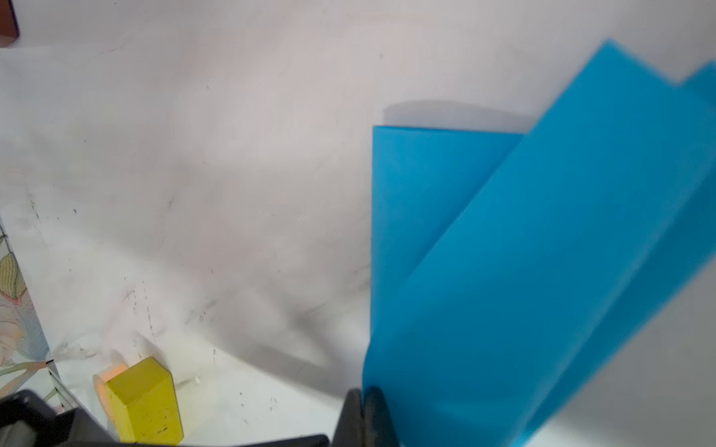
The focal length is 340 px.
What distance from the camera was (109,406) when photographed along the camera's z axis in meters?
0.24

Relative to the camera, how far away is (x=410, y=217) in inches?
3.45

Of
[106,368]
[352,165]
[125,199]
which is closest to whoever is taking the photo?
[352,165]

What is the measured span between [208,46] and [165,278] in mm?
131

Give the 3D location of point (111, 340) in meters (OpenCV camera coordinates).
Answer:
(-0.211, 0.094, 0.292)

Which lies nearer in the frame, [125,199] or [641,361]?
[641,361]

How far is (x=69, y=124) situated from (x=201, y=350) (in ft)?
0.53

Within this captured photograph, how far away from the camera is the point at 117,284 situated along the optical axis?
0.24 meters

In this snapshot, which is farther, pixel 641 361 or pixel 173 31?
pixel 173 31

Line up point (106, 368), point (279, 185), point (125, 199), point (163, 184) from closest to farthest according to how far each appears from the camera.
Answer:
point (279, 185)
point (163, 184)
point (125, 199)
point (106, 368)

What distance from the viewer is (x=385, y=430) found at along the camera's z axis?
7.5 cm

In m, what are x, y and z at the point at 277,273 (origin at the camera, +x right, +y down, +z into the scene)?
(-0.032, 0.018, 0.134)

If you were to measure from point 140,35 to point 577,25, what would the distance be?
16.1 centimetres

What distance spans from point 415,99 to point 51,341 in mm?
601

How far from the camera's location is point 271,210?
0.12 m

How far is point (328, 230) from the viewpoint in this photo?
11.1 cm

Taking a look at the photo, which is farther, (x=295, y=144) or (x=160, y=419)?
(x=160, y=419)

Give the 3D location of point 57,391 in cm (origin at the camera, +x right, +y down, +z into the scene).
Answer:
(-48.9, 25.6, 55.5)

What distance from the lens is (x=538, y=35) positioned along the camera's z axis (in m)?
0.06

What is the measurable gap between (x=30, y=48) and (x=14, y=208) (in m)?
0.25

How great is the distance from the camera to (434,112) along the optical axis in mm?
79

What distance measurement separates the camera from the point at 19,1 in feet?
0.69

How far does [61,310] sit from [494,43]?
489 mm
